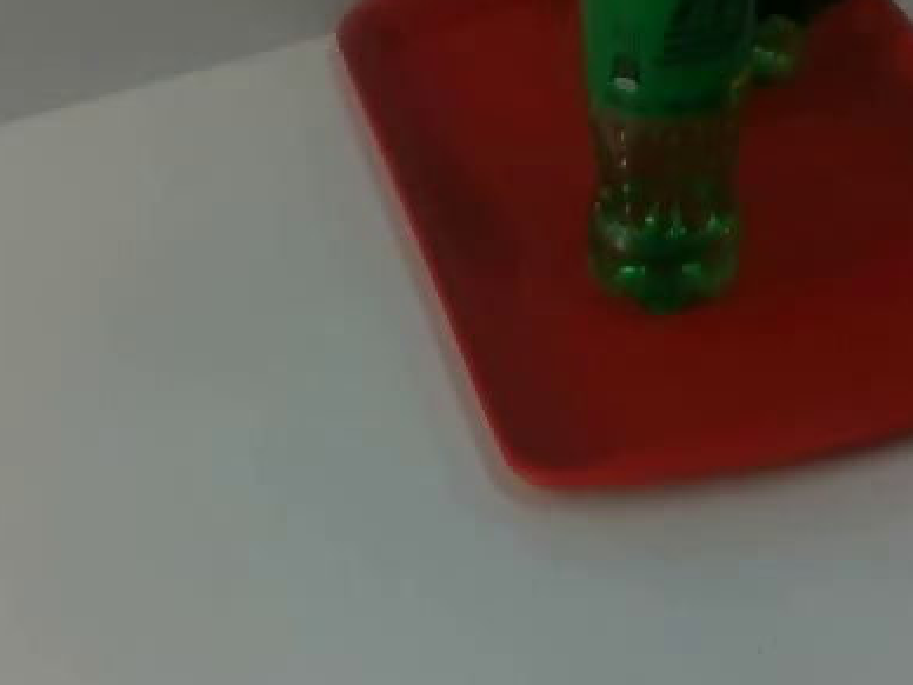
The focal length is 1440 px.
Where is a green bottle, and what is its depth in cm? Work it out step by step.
Position in the image: (667, 8)
Endpoints: (594, 124), (740, 124)
Size in the image = 740 - 594 = 146 px
Physical size ≈ 5.3 cm
Distance = focal length × physical size / size in the image = 1440 × 5.3 / 146 = 52.3 cm
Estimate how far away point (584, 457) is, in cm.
53.7
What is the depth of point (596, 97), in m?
0.521
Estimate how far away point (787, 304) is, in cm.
58.1
